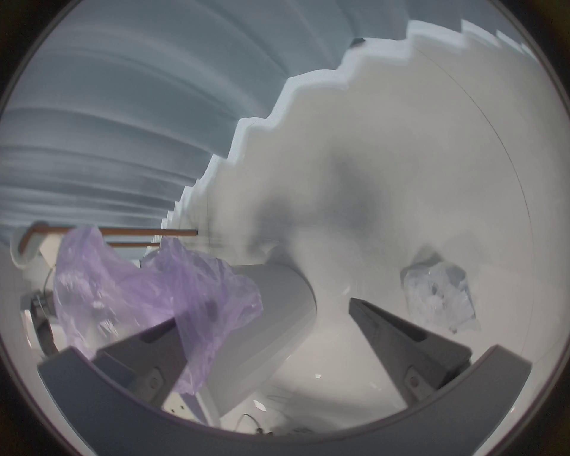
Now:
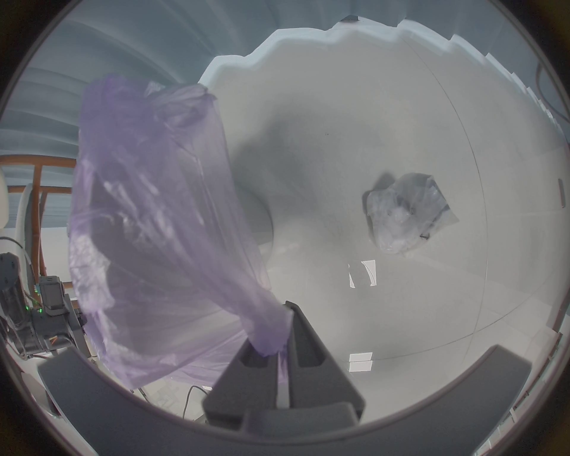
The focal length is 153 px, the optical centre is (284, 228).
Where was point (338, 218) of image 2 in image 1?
[377, 295]
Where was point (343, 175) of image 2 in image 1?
[380, 251]
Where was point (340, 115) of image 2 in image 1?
[371, 181]
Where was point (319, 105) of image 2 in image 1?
[347, 172]
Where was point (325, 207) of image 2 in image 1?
[363, 284]
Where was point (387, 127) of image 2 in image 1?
[424, 187]
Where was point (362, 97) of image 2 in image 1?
[392, 152]
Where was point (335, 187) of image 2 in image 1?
[372, 264]
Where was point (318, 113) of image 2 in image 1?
[347, 182]
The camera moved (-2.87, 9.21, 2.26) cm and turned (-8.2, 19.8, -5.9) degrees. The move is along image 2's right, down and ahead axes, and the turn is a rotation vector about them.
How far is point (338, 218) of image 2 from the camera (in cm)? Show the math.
Match in image 1: (377, 295)
Lens distortion: too large to triangulate
Depth by eye ~ 21.9 cm
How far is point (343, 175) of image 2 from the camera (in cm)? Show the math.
Match in image 1: (380, 251)
Lens distortion: too large to triangulate
Depth by eye ~ 21.4 cm
